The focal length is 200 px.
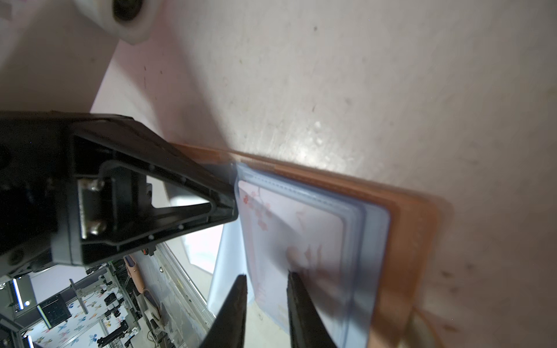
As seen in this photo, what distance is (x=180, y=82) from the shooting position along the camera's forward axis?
0.387ft

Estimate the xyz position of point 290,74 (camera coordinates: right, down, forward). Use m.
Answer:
(0.008, -0.033, 0.071)

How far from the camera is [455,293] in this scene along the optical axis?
0.210 feet

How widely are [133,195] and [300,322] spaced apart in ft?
0.33

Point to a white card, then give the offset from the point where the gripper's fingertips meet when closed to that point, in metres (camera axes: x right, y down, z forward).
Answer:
(301, 228), offset (0.014, -0.027, -0.006)

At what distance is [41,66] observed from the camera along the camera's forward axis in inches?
3.24

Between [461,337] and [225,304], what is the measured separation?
8.4cm

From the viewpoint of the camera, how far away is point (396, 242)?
0.07 meters

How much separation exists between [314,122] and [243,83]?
37 millimetres

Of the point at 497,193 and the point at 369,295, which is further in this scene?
the point at 369,295

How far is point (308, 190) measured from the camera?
3.17 inches

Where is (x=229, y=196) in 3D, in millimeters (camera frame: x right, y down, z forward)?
(-22, 12, 108)

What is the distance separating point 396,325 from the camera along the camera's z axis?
3.11 inches

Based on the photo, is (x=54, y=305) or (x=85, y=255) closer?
(x=85, y=255)

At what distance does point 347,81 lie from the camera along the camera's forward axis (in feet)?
0.20

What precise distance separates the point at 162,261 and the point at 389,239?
35.6 cm

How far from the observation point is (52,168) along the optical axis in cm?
8.6

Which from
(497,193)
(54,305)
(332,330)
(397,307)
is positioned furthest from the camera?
(54,305)
